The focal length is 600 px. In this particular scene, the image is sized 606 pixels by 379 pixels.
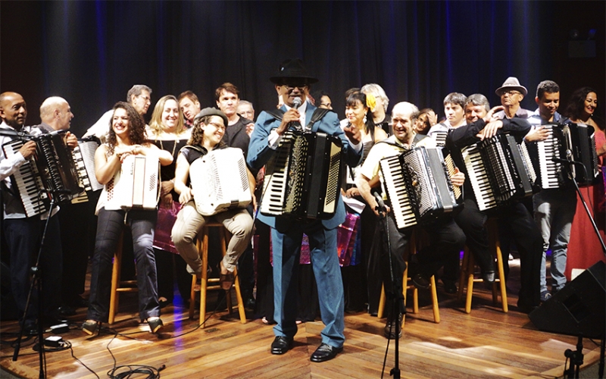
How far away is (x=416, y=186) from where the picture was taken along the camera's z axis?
409 centimetres

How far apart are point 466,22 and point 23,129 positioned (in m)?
5.78

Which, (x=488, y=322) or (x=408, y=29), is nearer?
(x=488, y=322)

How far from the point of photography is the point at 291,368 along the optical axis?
3.43 meters

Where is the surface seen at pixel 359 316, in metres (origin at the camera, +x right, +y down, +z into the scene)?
(0.44, 0.98, 4.60)

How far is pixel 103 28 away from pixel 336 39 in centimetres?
272

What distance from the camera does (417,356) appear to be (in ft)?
11.9

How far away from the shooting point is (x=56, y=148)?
407 centimetres

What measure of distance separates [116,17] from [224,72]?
1291mm

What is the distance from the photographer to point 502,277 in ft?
15.3

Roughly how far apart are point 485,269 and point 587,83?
14.6 feet

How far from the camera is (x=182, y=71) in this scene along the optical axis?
6.62 meters

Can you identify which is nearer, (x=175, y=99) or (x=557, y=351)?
(x=557, y=351)

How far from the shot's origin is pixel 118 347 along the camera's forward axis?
3900 mm

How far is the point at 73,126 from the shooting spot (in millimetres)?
6293

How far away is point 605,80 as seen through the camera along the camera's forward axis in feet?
25.1

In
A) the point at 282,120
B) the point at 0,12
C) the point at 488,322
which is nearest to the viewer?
the point at 282,120

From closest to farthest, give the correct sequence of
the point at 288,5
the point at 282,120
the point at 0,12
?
the point at 282,120, the point at 0,12, the point at 288,5

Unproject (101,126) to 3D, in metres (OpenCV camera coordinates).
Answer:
(-1.84, -0.58, 5.43)

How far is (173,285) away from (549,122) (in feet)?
11.9

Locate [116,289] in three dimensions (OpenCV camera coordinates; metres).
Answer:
(-1.40, 0.75, 4.46)

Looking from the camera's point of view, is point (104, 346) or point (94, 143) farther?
point (94, 143)

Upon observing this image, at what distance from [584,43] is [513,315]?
4.82 metres
